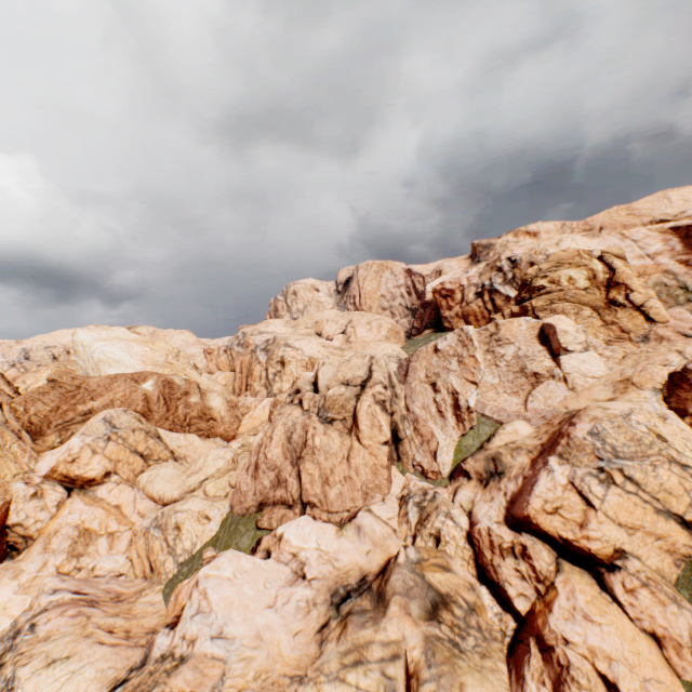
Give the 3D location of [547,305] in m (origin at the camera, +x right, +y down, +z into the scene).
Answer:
(12.92, -2.60, 22.17)

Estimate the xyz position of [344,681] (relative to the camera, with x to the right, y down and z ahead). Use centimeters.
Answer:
(-5, 1040, 1072)

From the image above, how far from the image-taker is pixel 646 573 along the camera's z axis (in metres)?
10.7

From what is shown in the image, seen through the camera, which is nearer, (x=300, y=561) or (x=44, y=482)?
(x=300, y=561)

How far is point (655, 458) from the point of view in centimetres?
1209

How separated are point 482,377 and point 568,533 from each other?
10339 mm

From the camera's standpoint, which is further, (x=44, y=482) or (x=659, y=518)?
(x=44, y=482)

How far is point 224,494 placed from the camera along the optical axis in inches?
1055

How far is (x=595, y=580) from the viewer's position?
11.6 meters

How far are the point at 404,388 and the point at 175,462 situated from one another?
26.6 metres

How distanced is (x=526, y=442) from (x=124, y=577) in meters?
26.8

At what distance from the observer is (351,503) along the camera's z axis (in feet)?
62.2

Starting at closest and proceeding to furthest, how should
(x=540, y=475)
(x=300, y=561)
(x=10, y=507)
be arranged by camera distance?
(x=540, y=475), (x=300, y=561), (x=10, y=507)

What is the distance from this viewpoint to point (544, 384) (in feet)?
62.3

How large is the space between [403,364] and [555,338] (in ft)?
29.2

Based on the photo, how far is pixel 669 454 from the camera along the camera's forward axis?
40.1 feet

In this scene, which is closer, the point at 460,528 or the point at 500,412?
the point at 460,528

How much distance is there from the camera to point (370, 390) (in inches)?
829

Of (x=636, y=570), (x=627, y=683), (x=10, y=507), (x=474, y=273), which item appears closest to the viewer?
(x=627, y=683)

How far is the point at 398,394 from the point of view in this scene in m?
22.2

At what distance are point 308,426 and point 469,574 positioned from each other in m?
11.9

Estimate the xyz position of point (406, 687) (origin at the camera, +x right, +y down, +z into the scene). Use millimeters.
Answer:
(1813, 10306, 10453)

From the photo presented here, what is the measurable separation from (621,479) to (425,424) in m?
9.67
